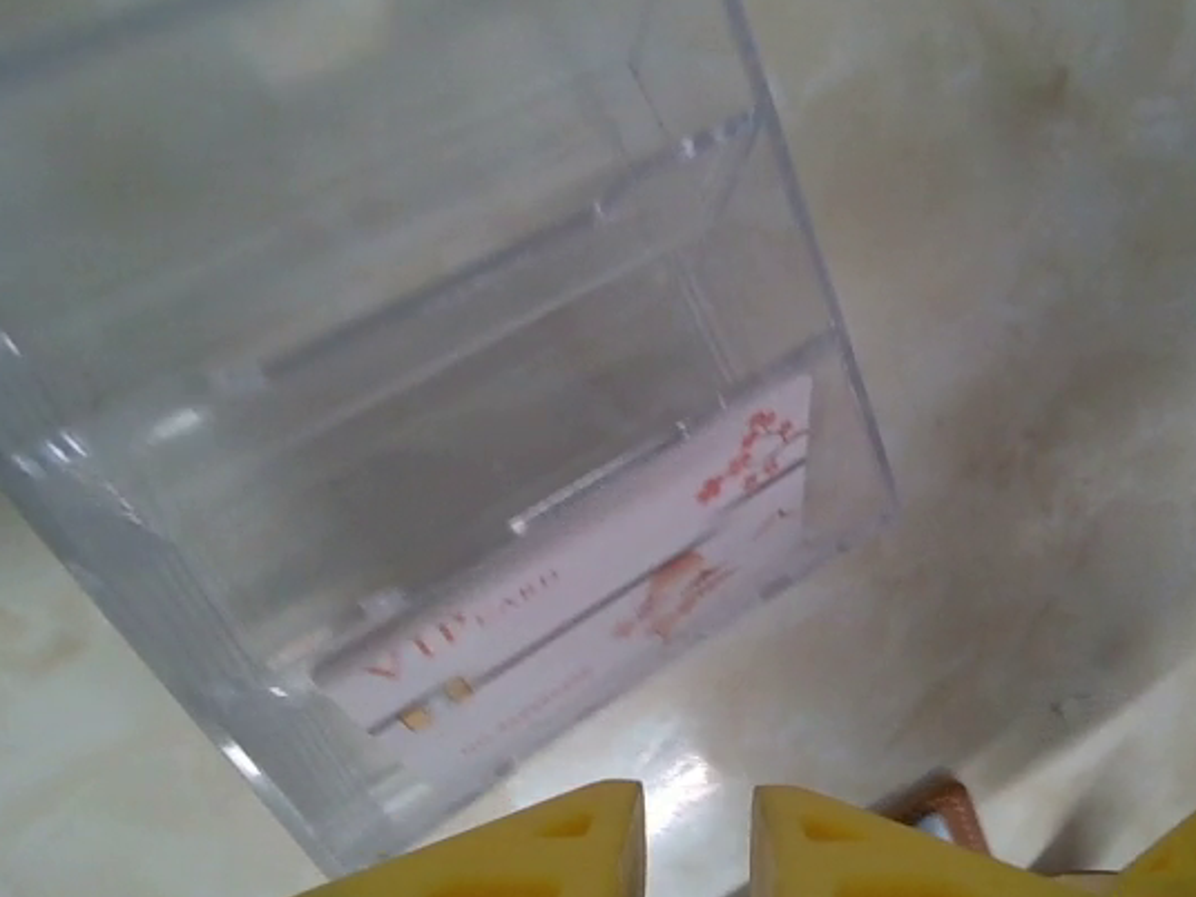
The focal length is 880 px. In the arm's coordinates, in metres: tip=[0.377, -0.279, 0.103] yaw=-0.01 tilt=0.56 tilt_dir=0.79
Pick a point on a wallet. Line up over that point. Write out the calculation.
Wallet: at (942, 806)
Where the gripper would land: (523, 654)
Gap right in the picture ≈ 0.100 m
Gap up in the picture ≈ -0.045 m
Picture right, in the arm's axes = (cos(yaw), sin(yaw)) = (cos(-0.01), sin(-0.01)) = (1.000, -0.010)
Picture up, in the arm's axes = (-sin(yaw), cos(yaw)) = (0.010, 1.000)
Move = gap right * picture right + gap up * picture up = 0.100 * (1.000, -0.010) + (-0.045) * (0.010, 1.000) = (0.100, -0.046) m
New position = tip + move = (0.377, -0.279) + (0.100, -0.046) = (0.477, -0.325) m
Length of the move = sqrt(0.100^2 + (-0.046)^2) = 0.110 m
Lined up before the move (within 0.02 m)? 0.110 >= 0.02, so no
